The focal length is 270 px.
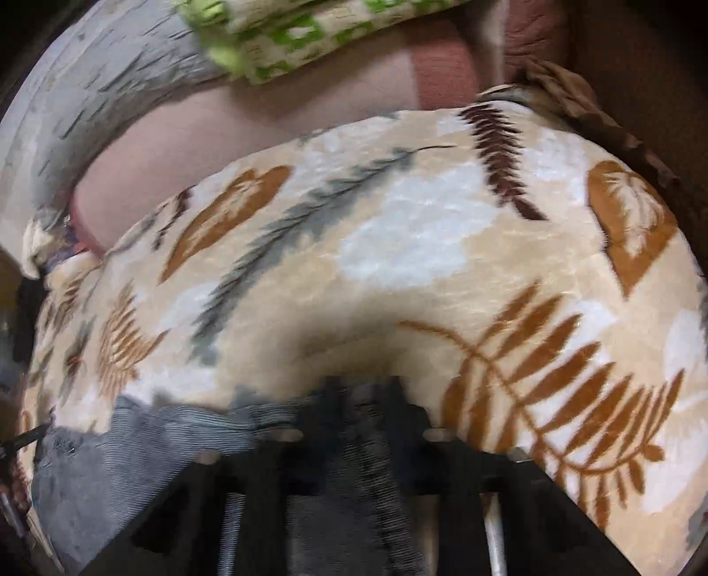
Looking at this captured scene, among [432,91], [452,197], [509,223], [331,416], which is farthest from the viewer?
[432,91]

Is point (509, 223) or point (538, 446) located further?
point (509, 223)

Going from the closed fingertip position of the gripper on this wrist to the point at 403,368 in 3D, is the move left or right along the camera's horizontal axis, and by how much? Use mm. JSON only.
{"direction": "right", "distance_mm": 20}

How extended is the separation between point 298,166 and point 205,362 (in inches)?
8.34

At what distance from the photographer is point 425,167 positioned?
19.6cm

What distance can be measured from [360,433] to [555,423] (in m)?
0.095

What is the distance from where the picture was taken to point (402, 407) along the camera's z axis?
9.3 centimetres

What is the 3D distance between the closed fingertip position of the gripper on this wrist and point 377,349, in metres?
0.021

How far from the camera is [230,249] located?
21.2cm

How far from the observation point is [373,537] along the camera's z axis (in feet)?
0.285

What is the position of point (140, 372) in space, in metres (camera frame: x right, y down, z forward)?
(-0.188, 0.052, 0.175)

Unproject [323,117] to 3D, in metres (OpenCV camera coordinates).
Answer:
(-0.043, -0.240, 0.270)

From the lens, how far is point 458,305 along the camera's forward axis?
0.135 metres

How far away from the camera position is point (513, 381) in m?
0.111

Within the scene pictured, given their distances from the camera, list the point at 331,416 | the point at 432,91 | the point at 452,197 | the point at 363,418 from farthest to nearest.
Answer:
the point at 432,91 → the point at 452,197 → the point at 363,418 → the point at 331,416

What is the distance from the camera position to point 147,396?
0.161 meters

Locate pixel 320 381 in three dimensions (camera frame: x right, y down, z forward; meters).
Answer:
(-0.020, 0.035, 0.136)

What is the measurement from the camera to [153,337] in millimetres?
188

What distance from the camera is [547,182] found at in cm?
16.2

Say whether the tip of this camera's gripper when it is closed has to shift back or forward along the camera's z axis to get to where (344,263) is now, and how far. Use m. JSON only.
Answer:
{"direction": "forward", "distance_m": 0.037}

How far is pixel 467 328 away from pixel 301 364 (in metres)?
0.089

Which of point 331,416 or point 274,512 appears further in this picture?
point 331,416

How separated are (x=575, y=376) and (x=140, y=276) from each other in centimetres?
40.6

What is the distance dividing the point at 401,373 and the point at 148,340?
217 millimetres

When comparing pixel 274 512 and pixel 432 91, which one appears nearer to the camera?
pixel 274 512

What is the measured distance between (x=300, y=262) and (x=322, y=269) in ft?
0.065

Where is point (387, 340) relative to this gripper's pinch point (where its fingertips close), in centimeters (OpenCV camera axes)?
(1.3, -2.2, 0.7)
